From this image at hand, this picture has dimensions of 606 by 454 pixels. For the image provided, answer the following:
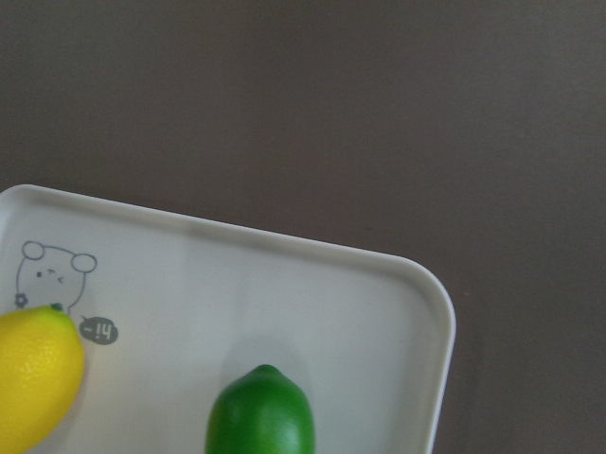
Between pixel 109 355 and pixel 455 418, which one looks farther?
pixel 109 355

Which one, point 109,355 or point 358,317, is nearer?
point 358,317

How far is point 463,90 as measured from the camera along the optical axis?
0.245m

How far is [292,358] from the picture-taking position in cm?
24.3

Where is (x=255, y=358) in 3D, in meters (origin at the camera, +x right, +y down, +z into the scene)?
(-0.028, 0.075, 0.247)

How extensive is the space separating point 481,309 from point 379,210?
0.244 ft

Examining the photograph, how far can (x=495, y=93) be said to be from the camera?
241mm

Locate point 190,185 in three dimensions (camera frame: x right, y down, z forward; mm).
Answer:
(-71, -25, 276)

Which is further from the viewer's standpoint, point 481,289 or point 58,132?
point 58,132

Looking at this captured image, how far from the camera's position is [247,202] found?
26.5 cm

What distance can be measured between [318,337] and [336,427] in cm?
4.8

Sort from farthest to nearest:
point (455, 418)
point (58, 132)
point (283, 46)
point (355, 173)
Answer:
point (58, 132)
point (283, 46)
point (355, 173)
point (455, 418)

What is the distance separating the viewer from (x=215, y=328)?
256 mm

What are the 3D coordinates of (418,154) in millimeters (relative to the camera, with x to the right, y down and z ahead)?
(64, -40, 246)

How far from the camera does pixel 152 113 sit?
0.290 meters

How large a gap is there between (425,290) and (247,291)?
0.100 m

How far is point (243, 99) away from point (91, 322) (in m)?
0.170

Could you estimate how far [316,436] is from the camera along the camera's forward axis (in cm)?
23.3

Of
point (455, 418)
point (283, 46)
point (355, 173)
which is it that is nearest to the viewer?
point (455, 418)

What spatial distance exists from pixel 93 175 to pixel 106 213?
1.20 inches

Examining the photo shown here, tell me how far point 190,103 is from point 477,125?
0.579ft

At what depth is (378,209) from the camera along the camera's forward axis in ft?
0.807

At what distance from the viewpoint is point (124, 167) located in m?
0.289
